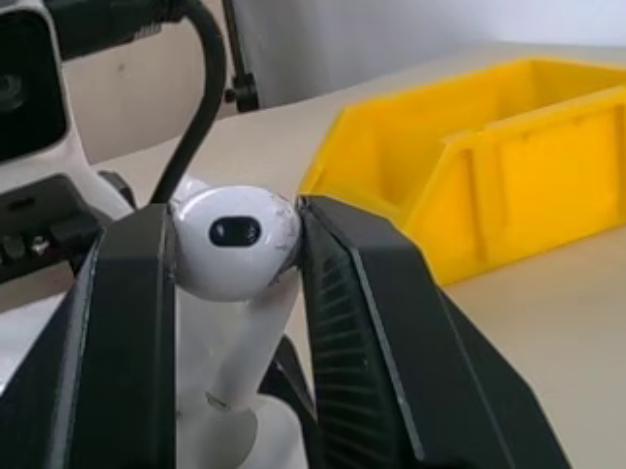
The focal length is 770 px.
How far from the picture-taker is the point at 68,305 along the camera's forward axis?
70 millimetres

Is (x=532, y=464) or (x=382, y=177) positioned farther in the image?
(x=382, y=177)

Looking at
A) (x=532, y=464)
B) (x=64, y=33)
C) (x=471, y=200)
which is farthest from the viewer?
(x=471, y=200)

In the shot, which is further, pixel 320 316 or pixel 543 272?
pixel 543 272

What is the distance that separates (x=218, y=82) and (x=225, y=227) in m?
0.096

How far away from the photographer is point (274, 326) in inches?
4.16

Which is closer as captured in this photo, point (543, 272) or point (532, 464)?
point (532, 464)

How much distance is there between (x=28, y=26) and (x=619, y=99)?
33.9cm

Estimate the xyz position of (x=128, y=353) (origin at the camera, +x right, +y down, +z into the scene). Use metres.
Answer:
(-0.016, 0.010, 0.064)

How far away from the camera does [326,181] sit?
46.9 centimetres

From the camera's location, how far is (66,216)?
0.155m

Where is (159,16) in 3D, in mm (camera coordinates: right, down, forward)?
(-33, -48, 162)

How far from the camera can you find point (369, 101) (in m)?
0.476

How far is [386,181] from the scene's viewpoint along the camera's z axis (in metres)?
0.498

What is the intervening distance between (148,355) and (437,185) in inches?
12.59

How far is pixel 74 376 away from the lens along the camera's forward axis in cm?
6.3

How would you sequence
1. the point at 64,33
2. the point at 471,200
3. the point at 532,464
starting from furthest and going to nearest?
1. the point at 471,200
2. the point at 64,33
3. the point at 532,464

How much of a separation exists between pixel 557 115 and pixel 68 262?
30.0 cm

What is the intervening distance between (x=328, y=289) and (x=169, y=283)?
0.018 meters

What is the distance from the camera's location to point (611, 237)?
44.6cm

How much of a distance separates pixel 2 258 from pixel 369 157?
0.357 meters

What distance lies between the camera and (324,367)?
3.20 inches

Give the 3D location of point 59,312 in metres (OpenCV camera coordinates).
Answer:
(-0.024, 0.007, 0.070)
